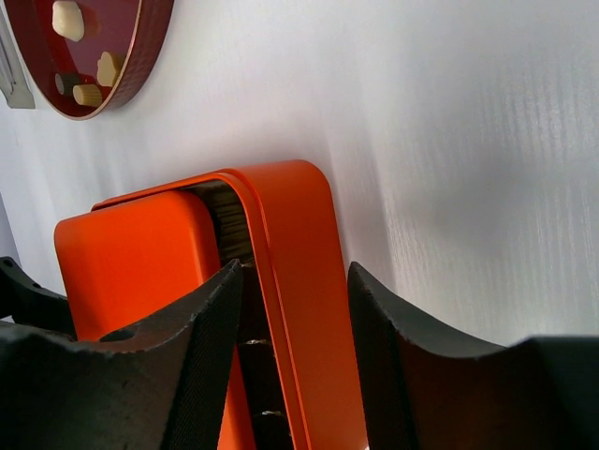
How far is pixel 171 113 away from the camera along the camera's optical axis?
0.910 feet

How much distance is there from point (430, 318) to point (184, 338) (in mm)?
58

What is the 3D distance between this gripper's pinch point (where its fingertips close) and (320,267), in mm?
32

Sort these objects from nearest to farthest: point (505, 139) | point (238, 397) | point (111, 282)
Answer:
point (505, 139), point (238, 397), point (111, 282)

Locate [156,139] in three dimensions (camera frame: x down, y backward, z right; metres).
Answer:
(-0.070, -0.298, -0.118)

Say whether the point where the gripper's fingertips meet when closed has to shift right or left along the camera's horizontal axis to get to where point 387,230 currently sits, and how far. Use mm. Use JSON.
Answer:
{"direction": "right", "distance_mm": 46}

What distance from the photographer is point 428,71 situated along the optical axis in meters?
0.15

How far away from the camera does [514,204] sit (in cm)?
14.4

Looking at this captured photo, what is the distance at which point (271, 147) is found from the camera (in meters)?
0.22

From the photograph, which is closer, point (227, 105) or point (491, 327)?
point (491, 327)

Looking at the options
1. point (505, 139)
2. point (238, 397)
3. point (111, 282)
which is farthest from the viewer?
point (111, 282)

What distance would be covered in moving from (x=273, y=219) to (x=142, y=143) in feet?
0.69

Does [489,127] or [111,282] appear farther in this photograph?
[111,282]

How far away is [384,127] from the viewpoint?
17.2 cm

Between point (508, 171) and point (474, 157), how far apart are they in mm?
14

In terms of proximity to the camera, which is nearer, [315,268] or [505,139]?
[505,139]

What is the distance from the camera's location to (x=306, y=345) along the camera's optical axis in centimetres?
16.8

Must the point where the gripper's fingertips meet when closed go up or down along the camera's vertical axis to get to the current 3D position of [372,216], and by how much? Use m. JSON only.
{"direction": "up", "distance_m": 0.022}

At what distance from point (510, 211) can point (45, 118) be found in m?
0.52

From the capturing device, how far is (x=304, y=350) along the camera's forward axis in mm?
167

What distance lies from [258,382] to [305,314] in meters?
0.04

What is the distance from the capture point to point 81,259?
0.24 metres

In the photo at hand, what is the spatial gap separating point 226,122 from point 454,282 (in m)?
0.17

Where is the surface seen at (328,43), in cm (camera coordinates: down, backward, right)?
(-8.9, -18.0, 1.3)

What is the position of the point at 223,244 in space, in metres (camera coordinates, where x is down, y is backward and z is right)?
(0.009, -0.173, -0.037)

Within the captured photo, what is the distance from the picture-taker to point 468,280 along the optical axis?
16.2cm

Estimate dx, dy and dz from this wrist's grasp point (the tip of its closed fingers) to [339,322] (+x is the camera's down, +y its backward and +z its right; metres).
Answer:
(0.031, -0.036, 0.022)
